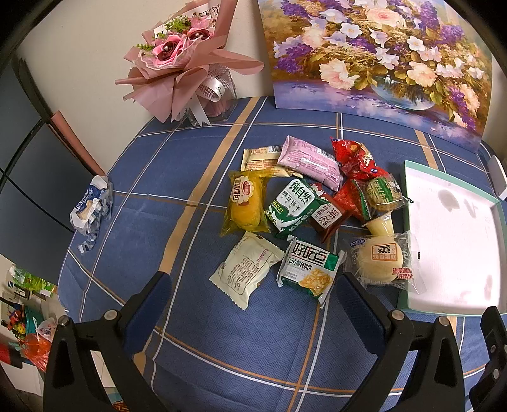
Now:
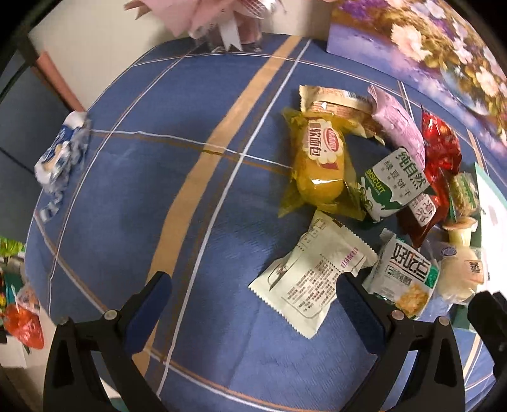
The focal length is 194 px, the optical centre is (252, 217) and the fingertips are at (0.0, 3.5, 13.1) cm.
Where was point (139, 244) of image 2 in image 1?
[150, 265]
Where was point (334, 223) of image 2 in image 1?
[256, 237]
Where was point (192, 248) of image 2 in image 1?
[179, 262]
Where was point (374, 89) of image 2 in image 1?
[288, 139]
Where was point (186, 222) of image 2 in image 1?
[176, 248]
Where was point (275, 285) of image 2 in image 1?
[221, 276]
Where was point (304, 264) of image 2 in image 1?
[234, 261]
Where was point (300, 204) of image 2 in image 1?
[234, 228]
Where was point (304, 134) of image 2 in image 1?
[232, 188]
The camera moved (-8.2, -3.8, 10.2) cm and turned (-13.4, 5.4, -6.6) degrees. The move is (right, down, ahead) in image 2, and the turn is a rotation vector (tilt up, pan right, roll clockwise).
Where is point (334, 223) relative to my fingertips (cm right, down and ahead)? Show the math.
Same point in image 1: (256, 237)
Lens distortion: small
Corrected for the turn = (256, 237) rotated by (13.4, -5.4, 6.6) degrees = (238, 191)
Shift in x = 238 - 334 = -96 px
Pixels from centre = 238 - 252 = -14 px
Depth = (focal length * move right - pixels from centre * move ahead) / shift = (194 * (-8.2) - (-14) * 10.2) / (-96) = (-1590.8 - (-142.8)) / (-96) = -1448 / (-96) = 15.1 cm
Right of the camera: about 6.8 cm
Down from the camera: about 0.4 cm
From the fingertips = (right, down, depth) - fingertips = (6.8, 0.4, 15.1) - (0.0, 3.5, 13.1) = (6.8, -3.1, 2.0) cm
Would the fingertips close on that exact spot? no
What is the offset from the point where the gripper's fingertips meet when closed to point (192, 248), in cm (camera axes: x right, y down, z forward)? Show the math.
Same point in image 1: (179, 262)
Lens distortion: small
Corrected for the turn = (179, 262) rotated by (13.4, -5.4, 6.6) degrees = (157, 207)
Shift in y = 207 - 248 = -41 px
Pixels from centre = 207 - 217 = -10 px
Depth = (focal length * move down - pixels from centre * move ahead) / shift = (194 * (-3.8) - (-10) * 10.2) / (-41) = (-737.2 - (-102)) / (-41) = -635.2 / (-41) = 15.5 cm
Right of the camera: about -5.0 cm
Down from the camera: about 2.6 cm
From the fingertips = (right, down, depth) - fingertips = (-5.0, 2.6, 15.5) - (0.0, 3.5, 13.1) = (-5.0, -0.9, 2.4) cm
Would the fingertips close on that exact spot? no
